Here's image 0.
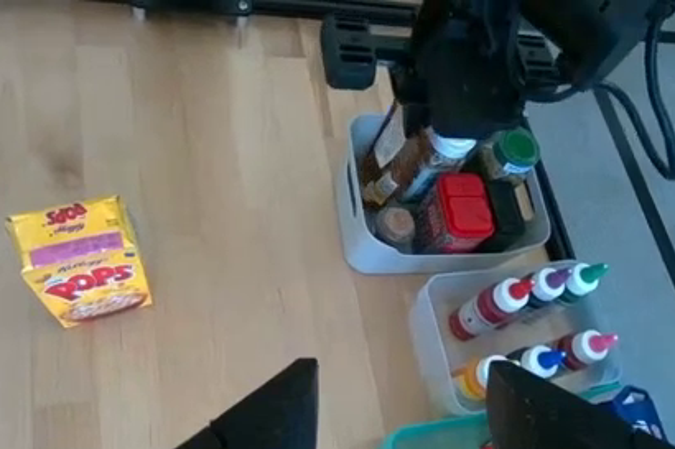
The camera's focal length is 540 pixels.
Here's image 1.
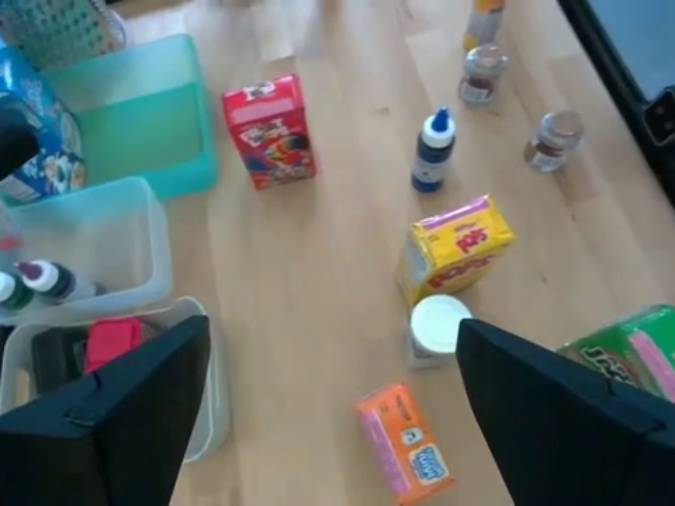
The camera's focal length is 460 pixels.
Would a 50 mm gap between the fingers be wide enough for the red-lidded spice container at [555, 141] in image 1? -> Yes.
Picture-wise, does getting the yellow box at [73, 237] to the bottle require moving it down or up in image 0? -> Down.
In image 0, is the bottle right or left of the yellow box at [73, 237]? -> Right.
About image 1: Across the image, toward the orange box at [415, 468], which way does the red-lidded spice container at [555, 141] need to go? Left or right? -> Left.
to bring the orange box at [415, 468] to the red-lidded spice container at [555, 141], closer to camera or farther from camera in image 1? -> Farther.
